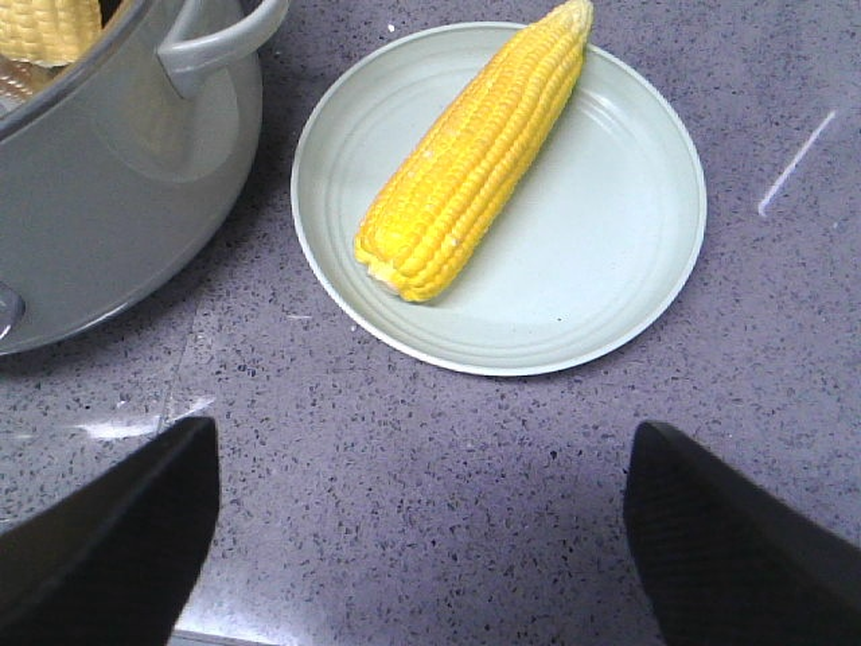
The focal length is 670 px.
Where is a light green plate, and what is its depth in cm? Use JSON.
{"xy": [589, 252], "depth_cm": 32.6}
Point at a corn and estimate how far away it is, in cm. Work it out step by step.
Position in the image: (425, 222)
Edge pixels: (444, 112), (525, 170)
Span in pixels = sqrt((525 - 444)**2 + (170 - 112)**2) = 100 px
Physical span ~ 4.6 cm
Depth = focal length * physical span / span in pixels = 670 * 4.6 / 100 = 30.8 cm
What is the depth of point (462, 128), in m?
0.303
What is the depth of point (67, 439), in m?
0.295
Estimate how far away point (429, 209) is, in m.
0.288
